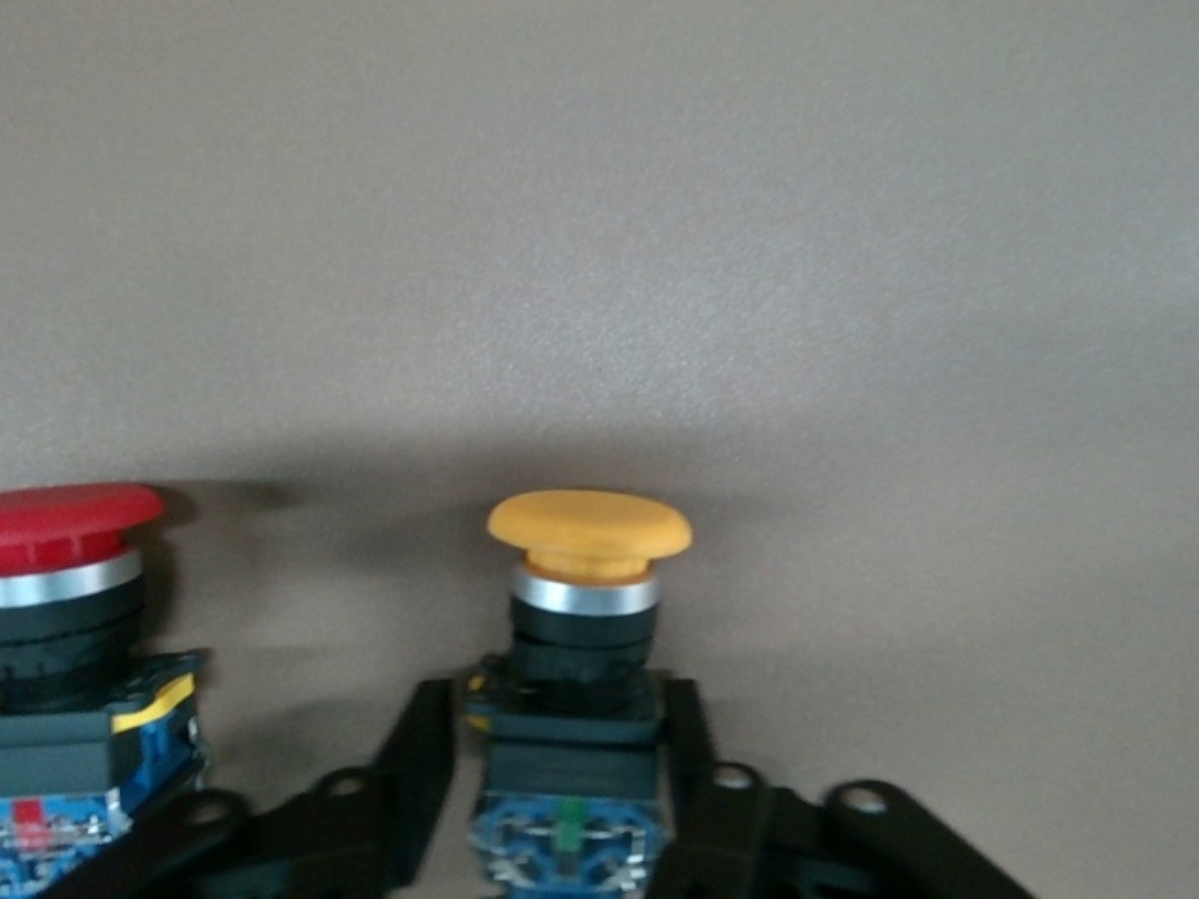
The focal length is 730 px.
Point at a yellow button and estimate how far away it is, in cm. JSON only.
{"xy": [576, 534], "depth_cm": 14.0}
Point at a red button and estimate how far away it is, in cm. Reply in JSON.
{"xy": [57, 529], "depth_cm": 13.4}
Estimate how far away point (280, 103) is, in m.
0.153
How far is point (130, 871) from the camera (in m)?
0.094
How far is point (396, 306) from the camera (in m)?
0.157
